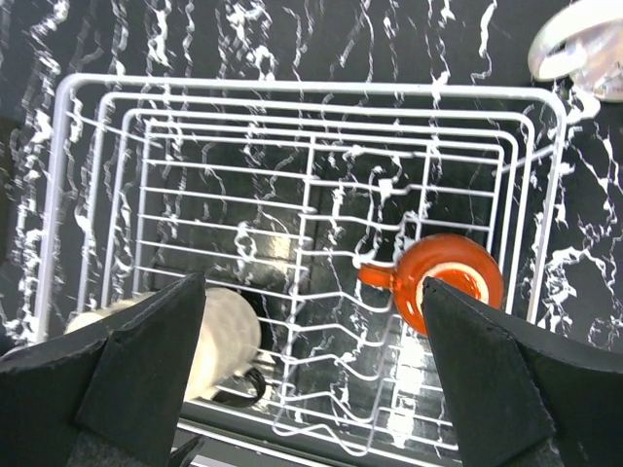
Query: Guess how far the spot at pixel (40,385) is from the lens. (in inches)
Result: 2.4 inches
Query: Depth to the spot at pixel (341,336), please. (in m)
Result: 0.389 metres
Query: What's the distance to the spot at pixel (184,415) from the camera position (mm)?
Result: 435 millimetres
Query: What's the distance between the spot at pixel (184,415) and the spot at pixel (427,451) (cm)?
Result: 26.9 centimetres
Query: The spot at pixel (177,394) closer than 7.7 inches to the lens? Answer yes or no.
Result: yes
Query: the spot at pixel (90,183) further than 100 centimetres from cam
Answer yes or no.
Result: no
